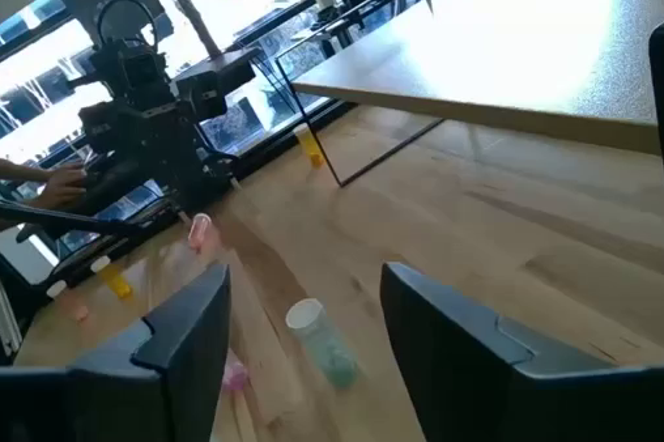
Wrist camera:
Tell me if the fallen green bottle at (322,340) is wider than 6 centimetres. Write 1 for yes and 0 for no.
0
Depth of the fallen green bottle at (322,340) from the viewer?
That's 28.5 centimetres.
